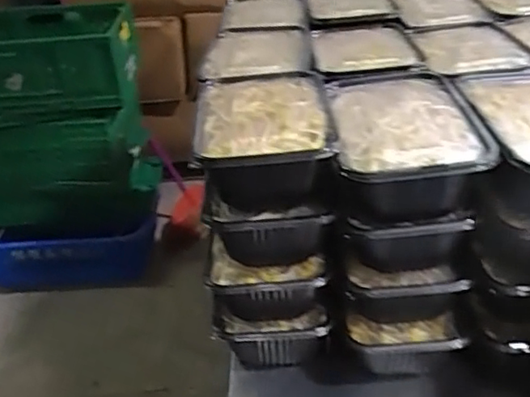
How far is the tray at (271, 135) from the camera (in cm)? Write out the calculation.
Opposite edges: (193, 141), (333, 141)
Real size ≈ 13.5 cm
Size in the image = 333 - 193 = 140 px
Focal length ≈ 580 px
Distance = focal length · real size / size in the image = 580 · 13.5 / 140 = 55.9 cm
